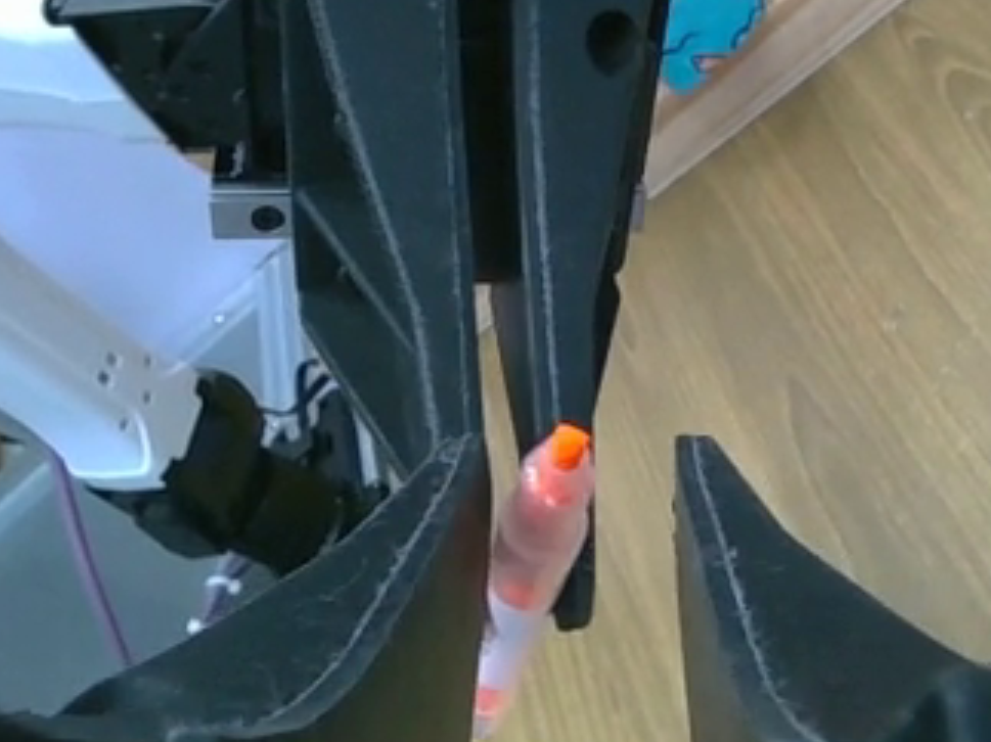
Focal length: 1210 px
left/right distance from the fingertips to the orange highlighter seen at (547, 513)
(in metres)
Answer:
0.004 meters left
